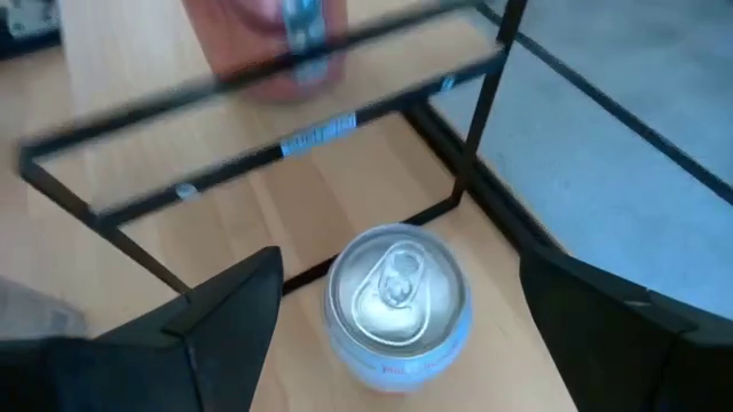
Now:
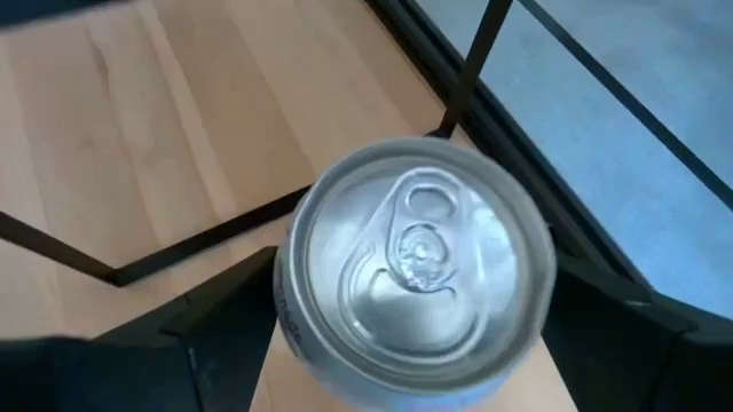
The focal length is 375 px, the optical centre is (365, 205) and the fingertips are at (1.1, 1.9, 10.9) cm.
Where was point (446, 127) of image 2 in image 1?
[455, 195]
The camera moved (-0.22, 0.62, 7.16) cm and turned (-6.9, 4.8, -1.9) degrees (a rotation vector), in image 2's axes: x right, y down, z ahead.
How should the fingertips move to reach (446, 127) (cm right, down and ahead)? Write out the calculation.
Match in image 1: (455, 195)
Lens distortion: small
Corrected for the turn = (455, 195) rotated by (6.9, -4.8, 1.9) degrees = (424, 152)
Shift in y = 152 − 127 = 25 px
Pixels from centre = 152 − 205 = -53 px
Depth = (focal length × move down − pixels from centre × move ahead) / shift = (375 × 0.62 − (-53) × 7.16) / 25 = (232.5 − (-379.48)) / 25 = 611.98 / 25 = 24.5 cm
Right of the camera = (x − centre x) × depth / focal length = (446 − 365) × 24.5 / 375 = 5.3 cm
Down from the camera = (y − centre y) × depth / focal length = (127 − 205) × 24.5 / 375 = -5.1 cm
Offset = (right, down, depth) − fingertips = (5.3, -5.1, 24.5) − (1.1, 1.9, 10.9) = (4.2, -7.0, 13.6) cm
Would the fingertips close on that exact spot? no
